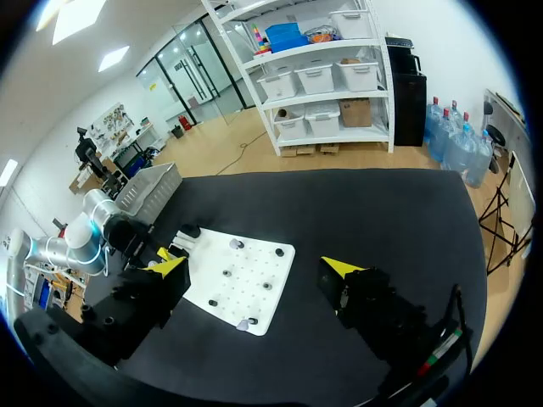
1. how far away is the point at (405, 136) from the camera in this shot
(A) 115.5 cm (B) 244.3 cm
A
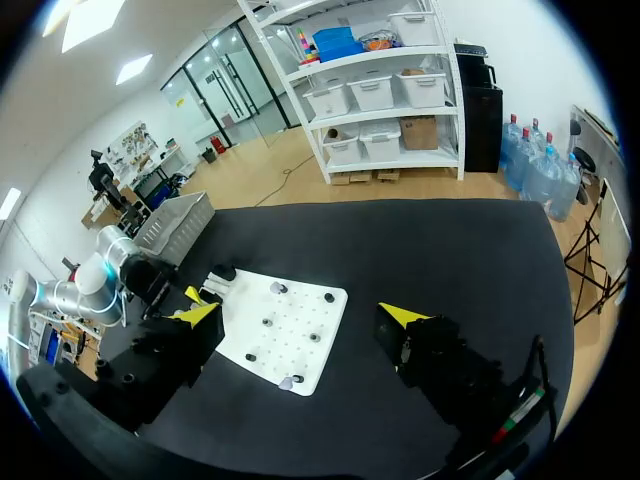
2. how far away is the point at (233, 310) from the camera in this shot
(A) 19.4 cm (B) 33.4 cm
B
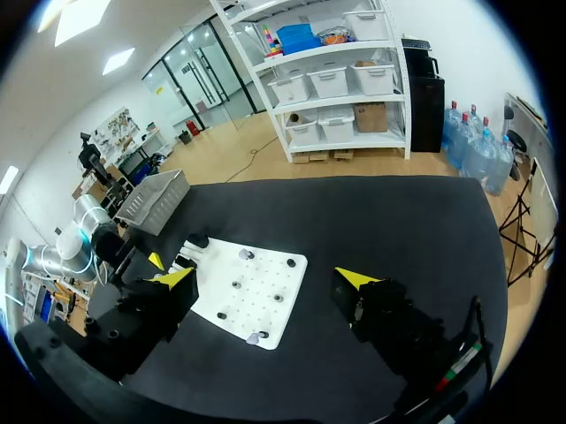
3. how far away is the point at (405, 155) from the camera in this shot
(A) 31.9 cm (B) 16.0 cm (C) 63.8 cm (D) 127.5 cm
D
